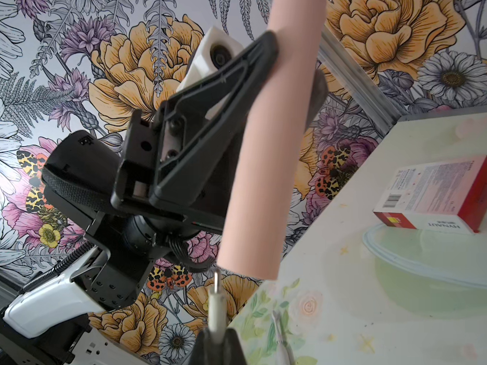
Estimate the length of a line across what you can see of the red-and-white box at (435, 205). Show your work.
Physical span ≈ 10.4 cm
Edge pixels: (434, 230), (439, 161)
Apparent span = √((439 - 434)² + (230 - 161)²) = 69 px
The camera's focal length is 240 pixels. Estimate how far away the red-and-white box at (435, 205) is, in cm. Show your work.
Distance = focal length × physical span / apparent span = 240 × 10.4 / 69 = 36.2 cm
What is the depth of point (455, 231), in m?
0.355
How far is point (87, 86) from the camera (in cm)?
61.5
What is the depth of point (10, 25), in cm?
57.6
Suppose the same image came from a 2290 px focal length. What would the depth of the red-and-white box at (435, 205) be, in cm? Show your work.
Distance = focal length × physical span / apparent span = 2290 × 10.4 / 69 = 345.2 cm
